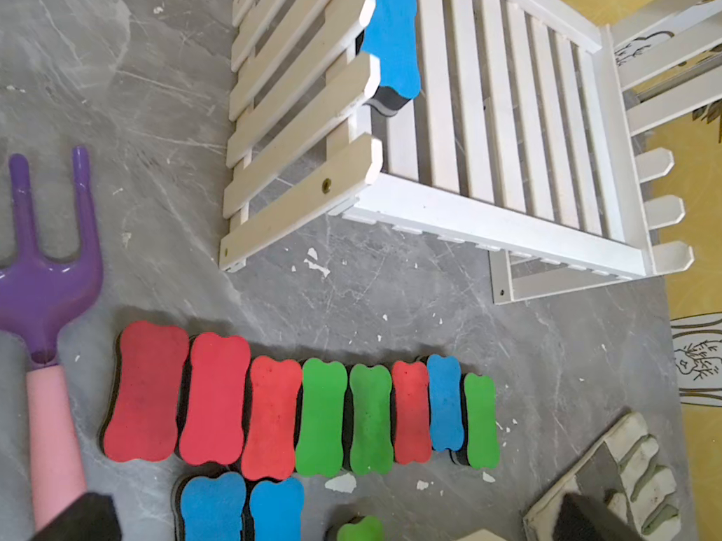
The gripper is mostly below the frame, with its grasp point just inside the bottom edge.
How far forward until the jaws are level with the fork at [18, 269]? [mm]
About 162 mm, forward only.

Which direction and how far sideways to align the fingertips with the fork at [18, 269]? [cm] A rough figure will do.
Best guess: 17 cm left.

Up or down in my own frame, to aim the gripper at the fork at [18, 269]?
You'd move down.

